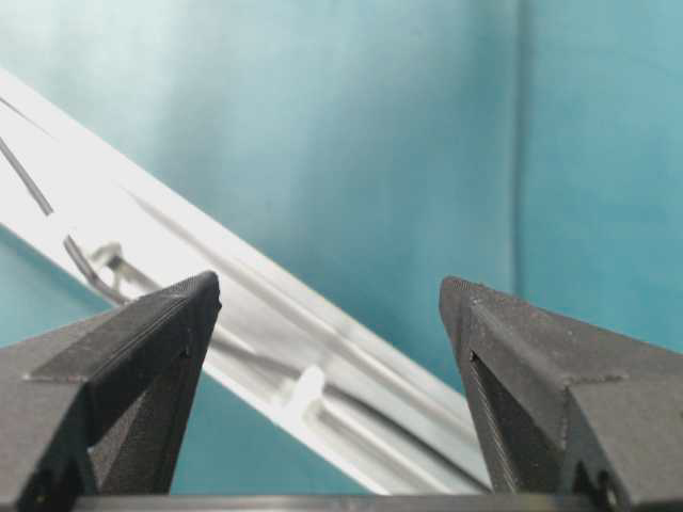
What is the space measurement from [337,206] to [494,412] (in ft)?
0.833

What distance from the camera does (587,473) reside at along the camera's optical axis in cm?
9.4

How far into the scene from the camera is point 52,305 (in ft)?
1.135

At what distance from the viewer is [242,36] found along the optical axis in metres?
0.396

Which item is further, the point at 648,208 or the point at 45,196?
the point at 648,208

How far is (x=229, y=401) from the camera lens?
1.128ft

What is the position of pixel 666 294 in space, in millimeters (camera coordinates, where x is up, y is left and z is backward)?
(-16, -184, -388)

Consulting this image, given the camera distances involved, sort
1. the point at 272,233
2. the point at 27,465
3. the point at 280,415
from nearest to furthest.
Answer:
the point at 27,465, the point at 280,415, the point at 272,233

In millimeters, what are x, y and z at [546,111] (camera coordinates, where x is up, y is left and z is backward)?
(91, -123, -407)

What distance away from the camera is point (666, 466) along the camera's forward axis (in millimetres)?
78

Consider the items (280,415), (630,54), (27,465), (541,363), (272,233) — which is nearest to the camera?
(27,465)

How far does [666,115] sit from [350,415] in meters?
0.266

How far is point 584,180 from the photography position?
0.399m

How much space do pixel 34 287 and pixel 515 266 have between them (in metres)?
0.252

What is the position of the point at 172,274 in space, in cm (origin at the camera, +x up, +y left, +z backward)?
(-0.4, 7.8, -32.9)

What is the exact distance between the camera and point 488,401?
13.6 centimetres

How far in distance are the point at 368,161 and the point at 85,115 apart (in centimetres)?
15.5

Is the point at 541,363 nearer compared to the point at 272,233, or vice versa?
the point at 541,363

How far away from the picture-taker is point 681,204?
1.319 feet

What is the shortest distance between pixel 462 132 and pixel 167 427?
30.4cm

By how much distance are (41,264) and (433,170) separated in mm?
214

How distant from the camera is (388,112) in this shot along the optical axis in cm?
39.4

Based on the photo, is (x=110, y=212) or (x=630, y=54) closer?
(x=110, y=212)
